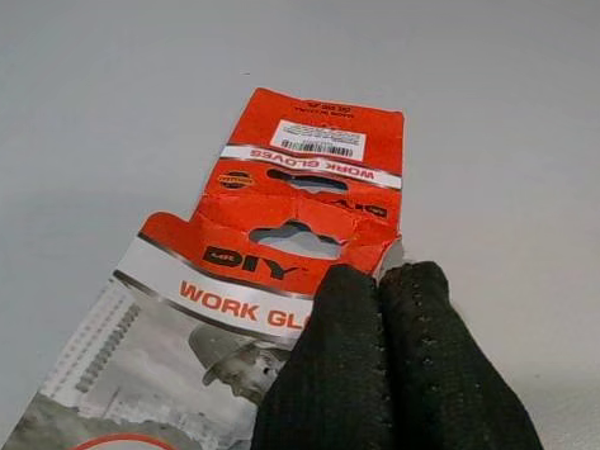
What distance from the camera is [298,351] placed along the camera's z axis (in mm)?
74

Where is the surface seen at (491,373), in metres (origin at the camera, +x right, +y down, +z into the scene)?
(0.024, 0.019, 0.063)

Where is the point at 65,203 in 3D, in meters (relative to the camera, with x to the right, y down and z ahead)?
(-0.060, -0.005, 0.135)

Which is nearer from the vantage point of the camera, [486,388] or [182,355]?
[486,388]

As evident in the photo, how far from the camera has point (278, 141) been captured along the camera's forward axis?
0.15m

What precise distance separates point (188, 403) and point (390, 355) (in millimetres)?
43

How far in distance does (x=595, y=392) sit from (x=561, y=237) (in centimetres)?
4.3

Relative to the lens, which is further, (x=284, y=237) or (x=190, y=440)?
(x=284, y=237)

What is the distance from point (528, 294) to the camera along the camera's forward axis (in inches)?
4.43

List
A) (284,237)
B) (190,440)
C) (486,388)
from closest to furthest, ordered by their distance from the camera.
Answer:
(486,388)
(190,440)
(284,237)

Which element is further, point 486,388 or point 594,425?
point 594,425

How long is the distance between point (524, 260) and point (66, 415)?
4.01 inches

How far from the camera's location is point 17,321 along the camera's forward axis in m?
0.11

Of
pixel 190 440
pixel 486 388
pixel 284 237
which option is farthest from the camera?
pixel 284 237

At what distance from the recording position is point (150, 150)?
151 mm

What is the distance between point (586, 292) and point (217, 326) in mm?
84

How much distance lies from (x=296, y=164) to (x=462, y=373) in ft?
0.30

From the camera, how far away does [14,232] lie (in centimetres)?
12.8

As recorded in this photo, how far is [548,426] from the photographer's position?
9.1cm

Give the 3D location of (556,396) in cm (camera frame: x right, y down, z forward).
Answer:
(5.0, 3.4, 9.5)

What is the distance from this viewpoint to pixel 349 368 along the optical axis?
0.06 m

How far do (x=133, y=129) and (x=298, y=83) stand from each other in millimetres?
58

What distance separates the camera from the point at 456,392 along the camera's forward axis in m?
0.06
